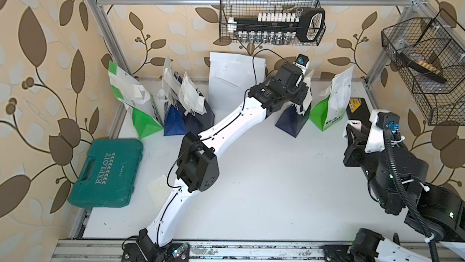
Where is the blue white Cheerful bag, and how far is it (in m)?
(175, 123), 1.008 m
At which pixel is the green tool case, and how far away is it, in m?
(108, 177), 0.872 m
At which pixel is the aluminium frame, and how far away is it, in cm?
(415, 2), 92.6 cm
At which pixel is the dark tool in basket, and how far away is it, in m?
(418, 61), 0.761 m
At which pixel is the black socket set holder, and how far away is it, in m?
(306, 24), 0.847 m
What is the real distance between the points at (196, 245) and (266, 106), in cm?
50.2
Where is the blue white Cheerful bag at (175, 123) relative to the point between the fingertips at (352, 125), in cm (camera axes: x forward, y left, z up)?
38.5, 53.0, -2.2
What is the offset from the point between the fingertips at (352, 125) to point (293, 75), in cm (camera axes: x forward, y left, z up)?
4.8, 13.5, 12.9
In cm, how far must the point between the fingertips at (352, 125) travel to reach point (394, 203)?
20.8
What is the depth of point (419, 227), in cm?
42.4
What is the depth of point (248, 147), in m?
0.959
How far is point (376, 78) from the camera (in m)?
1.218
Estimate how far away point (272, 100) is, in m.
0.639
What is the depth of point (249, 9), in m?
0.951
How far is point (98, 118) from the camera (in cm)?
101.9
